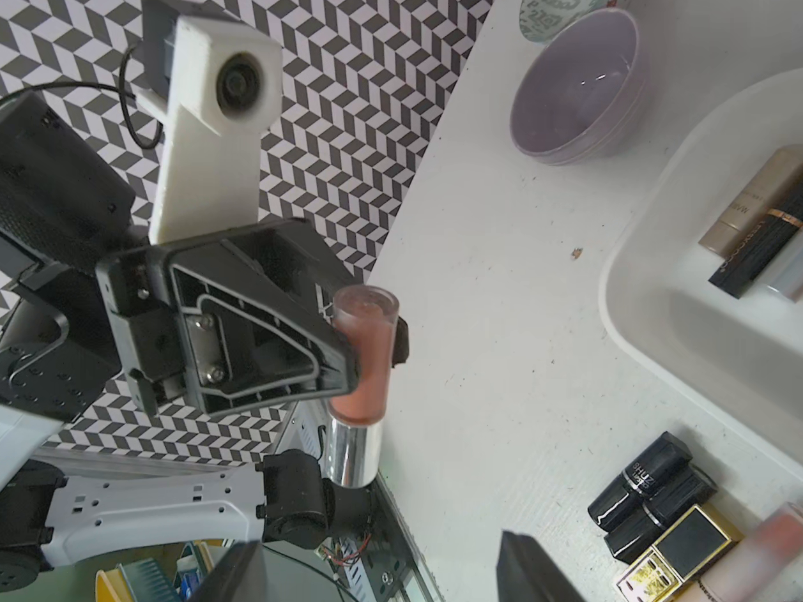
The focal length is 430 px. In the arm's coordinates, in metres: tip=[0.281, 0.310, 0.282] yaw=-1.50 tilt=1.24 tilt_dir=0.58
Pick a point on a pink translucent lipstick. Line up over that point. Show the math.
Pink translucent lipstick: at (363, 360)
Spot straight below the gripper: (758, 564)
Gap right in the image ≈ -0.021 m
Gap up in the image ≈ 0.055 m
Image right, in the arm's axes = (cos(yaw), sin(yaw)) = (cos(-1.50), sin(-1.50)) = (0.071, -0.997)
Image up, in the arm's axes = (-sin(yaw), cos(yaw)) = (0.997, 0.071)
Move = gap right * image right + gap up * image up = -0.021 * (0.071, -0.997) + 0.055 * (0.997, 0.071) = (0.053, 0.025) m
New position = tip + move = (0.281, 0.310) + (0.053, 0.025) = (0.334, 0.335) m
Distance to move = sqrt(0.053^2 + 0.025^2) = 0.059 m
Already lined up (within 0.02 m)? 0.059 >= 0.02, so no
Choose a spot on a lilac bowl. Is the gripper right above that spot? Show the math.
Lilac bowl: at (579, 94)
Spot straight below the gripper: (758, 564)
Gap right in the image ≈ -0.001 m
Gap up in the image ≈ 0.354 m
Image right, in the arm's axes = (cos(yaw), sin(yaw)) = (cos(-1.50), sin(-1.50)) = (0.071, -0.997)
Image up, in the arm's axes = (-sin(yaw), cos(yaw)) = (0.997, 0.071)
Move = gap right * image right + gap up * image up = -0.001 * (0.071, -0.997) + 0.354 * (0.997, 0.071) = (0.353, 0.026) m
New position = tip + move = (0.281, 0.310) + (0.353, 0.026) = (0.634, 0.336) m
Distance to move = sqrt(0.353^2 + 0.026^2) = 0.354 m
Lined up (within 0.02 m)? 0.354 >= 0.02, so no
